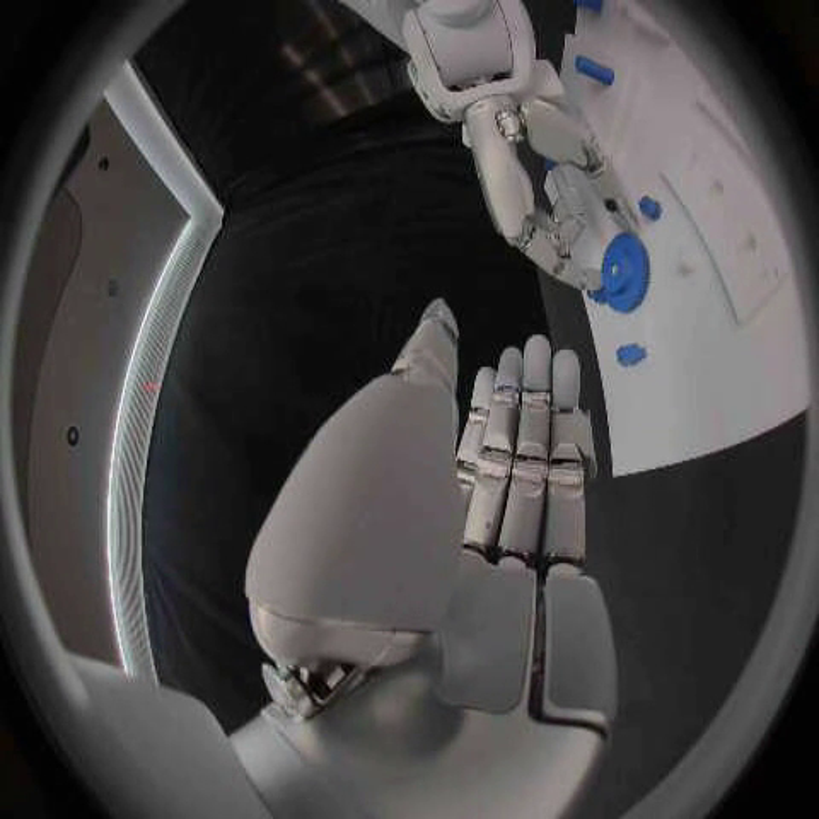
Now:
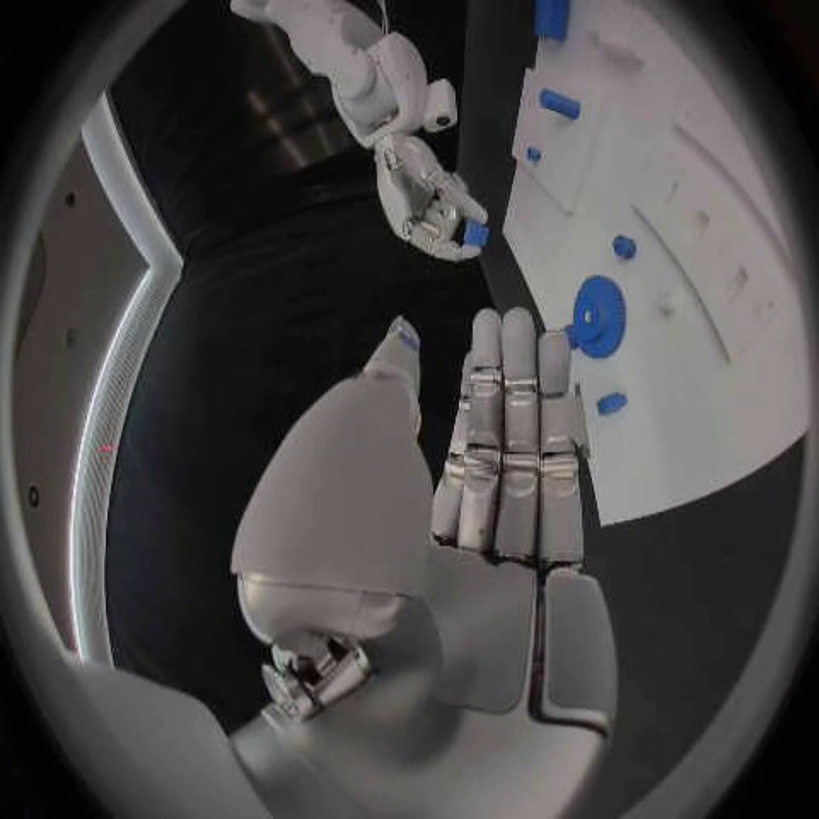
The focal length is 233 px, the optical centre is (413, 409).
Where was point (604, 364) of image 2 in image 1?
[627, 318]
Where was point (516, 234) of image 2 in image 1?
[556, 189]
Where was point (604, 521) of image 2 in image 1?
[617, 472]
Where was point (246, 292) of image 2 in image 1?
[288, 237]
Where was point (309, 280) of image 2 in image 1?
[351, 226]
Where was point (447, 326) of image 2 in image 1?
[487, 277]
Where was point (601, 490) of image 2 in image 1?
[617, 440]
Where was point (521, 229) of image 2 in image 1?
[560, 185]
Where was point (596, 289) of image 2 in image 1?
[623, 245]
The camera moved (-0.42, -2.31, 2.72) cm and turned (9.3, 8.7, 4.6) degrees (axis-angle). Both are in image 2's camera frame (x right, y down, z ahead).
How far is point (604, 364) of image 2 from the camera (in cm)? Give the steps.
In image 1: (627, 318)
Lens distortion: too large to triangulate
Depth by eye ≈ 17.2 cm
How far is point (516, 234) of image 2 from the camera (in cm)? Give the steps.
In image 1: (556, 189)
Lens distortion: too large to triangulate
Depth by eye ≈ 30.4 cm
